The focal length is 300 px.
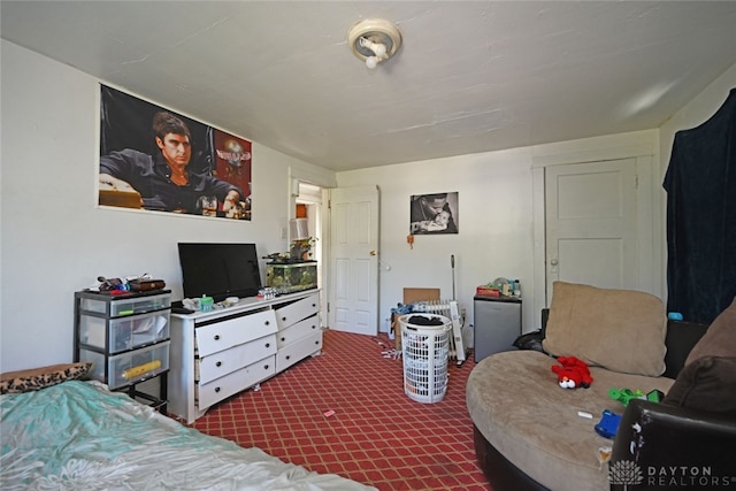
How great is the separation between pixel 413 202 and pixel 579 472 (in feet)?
10.7

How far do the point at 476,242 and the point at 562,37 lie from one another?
2345 mm

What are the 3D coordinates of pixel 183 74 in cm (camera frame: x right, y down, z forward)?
(-118, -110, 191)

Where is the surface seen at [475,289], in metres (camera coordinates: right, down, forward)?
(1.31, 0.53, 3.64)

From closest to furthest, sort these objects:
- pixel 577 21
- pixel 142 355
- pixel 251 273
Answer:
pixel 577 21 → pixel 142 355 → pixel 251 273

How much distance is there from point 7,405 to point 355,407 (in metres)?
1.80

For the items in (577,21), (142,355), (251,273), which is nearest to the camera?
(577,21)

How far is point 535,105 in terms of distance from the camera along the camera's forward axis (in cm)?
235

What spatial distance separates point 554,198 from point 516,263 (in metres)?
0.82

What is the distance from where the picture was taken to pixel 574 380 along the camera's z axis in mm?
1576

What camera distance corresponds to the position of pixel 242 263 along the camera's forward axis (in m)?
2.82

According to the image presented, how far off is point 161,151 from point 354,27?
1.79 metres

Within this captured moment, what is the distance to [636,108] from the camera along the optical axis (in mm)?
2426

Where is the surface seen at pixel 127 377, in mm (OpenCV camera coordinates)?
(-1431, 785, 1771)

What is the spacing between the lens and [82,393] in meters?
1.44

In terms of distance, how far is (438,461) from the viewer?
164 centimetres

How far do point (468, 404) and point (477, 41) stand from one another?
6.39 ft

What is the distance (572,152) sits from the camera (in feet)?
10.4

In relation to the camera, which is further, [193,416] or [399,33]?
[193,416]

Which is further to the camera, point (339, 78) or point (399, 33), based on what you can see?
point (339, 78)

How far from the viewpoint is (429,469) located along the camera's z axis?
1.58 metres

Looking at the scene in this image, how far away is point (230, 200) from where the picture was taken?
9.42 ft

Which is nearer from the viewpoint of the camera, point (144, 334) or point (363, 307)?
point (144, 334)
